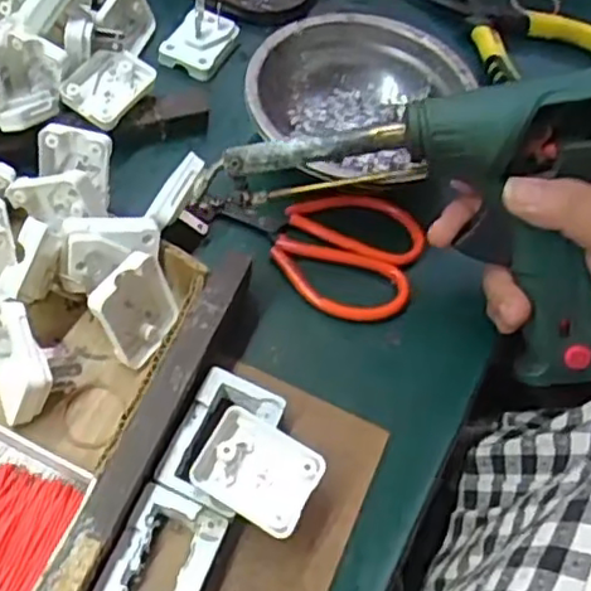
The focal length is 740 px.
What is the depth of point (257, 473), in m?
0.310
